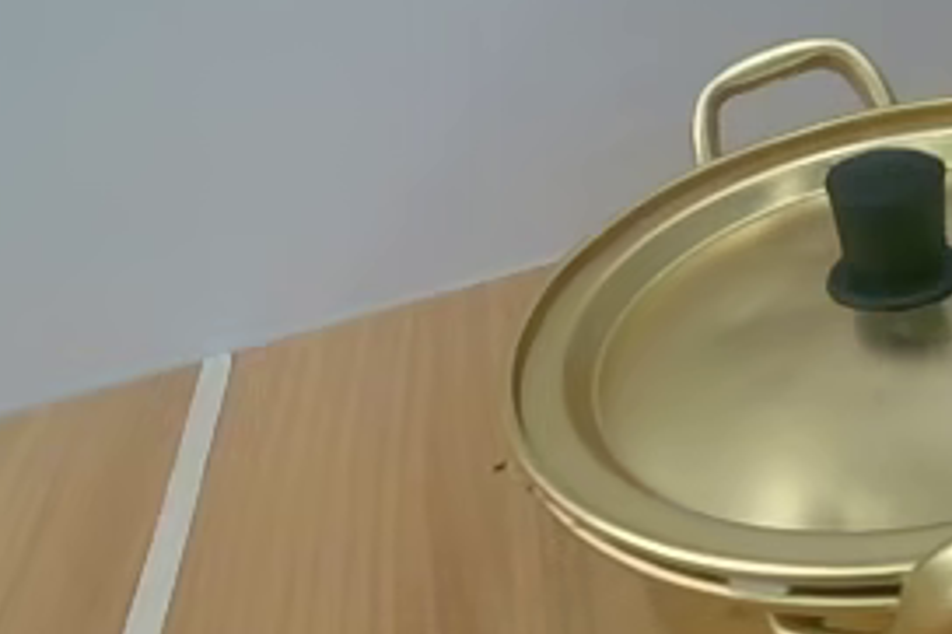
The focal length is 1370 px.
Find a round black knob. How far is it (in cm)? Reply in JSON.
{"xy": [887, 194], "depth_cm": 25.7}
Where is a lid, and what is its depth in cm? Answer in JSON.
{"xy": [838, 352], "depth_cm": 26.3}
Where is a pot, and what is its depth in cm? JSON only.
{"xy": [939, 394], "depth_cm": 24.6}
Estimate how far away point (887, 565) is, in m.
0.209
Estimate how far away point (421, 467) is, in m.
0.407
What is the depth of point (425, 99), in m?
0.456
